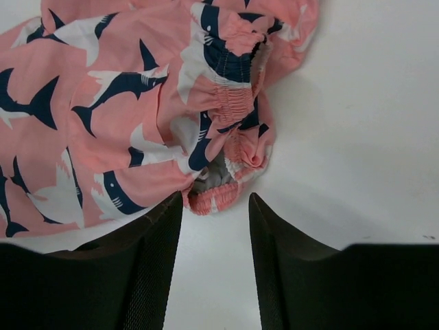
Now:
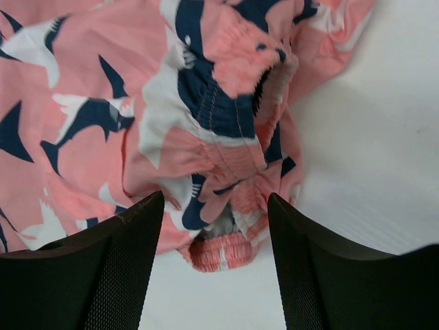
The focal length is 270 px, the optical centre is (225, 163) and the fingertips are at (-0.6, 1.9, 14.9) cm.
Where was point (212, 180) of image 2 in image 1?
[217, 120]
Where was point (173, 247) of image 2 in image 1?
[178, 187]
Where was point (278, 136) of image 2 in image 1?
[257, 108]
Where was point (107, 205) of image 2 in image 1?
[122, 160]
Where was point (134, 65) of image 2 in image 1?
[165, 47]
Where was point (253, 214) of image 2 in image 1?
[238, 164]
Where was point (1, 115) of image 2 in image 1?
[41, 85]
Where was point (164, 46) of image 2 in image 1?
[189, 34]
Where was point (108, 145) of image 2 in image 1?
[140, 101]
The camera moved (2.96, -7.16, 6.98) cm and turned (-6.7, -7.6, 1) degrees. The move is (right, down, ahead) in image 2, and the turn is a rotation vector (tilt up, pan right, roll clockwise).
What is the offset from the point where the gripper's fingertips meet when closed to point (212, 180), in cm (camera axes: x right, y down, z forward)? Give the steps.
In image 1: (217, 120)
Lens distortion: small
With the camera's turn undone = (217, 120) rotated by (6.7, 7.6, -1) degrees = (252, 86)
Shift in y = 86 - 180 = -94 px
Pixels from centre = 86 - 163 = -77 px
Depth = (focal length · move down - pixels from centre · move ahead) / shift = (270 · (-7.16) - (-77) · 6.98) / (-94) = (-1933.2 - (-537.46)) / (-94) = -1395.74 / (-94) = 14.8 cm
Right of the camera = (x - centre x) · depth / focal length = (212 - 225) · 14.8 / 270 = -0.7 cm
Down from the camera = (y - centre y) · depth / focal length = (180 - 163) · 14.8 / 270 = 0.9 cm
From the fingertips = (right, down, depth) - fingertips = (-0.7, 0.9, 14.8) - (-0.6, 1.9, 14.9) = (-0.1, -1.0, -0.1) cm
Between the fingers? maybe
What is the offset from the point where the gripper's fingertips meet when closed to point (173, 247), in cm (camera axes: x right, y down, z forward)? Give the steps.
In image 1: (178, 187)
Lens distortion: small
With the camera's turn undone = (178, 187) rotated by (6.7, 7.6, -1) degrees = (215, 156)
Shift in y = 156 - 247 = -91 px
Pixels from centre = 156 - 163 = -7 px
Depth = (focal length · move down - pixels from centre · move ahead) / shift = (270 · (-7.16) - (-7) · 6.98) / (-91) = (-1933.2 - (-48.86)) / (-91) = -1884.34 / (-91) = 20.7 cm
Right of the camera = (x - centre x) · depth / focal length = (173 - 225) · 20.7 / 270 = -4.0 cm
Down from the camera = (y - centre y) · depth / focal length = (247 - 163) · 20.7 / 270 = 6.4 cm
From the fingertips = (right, down, depth) - fingertips = (-4.0, 6.4, 20.7) - (-0.6, 1.9, 14.9) = (-3.4, 4.5, 5.8) cm
Between the fingers? no
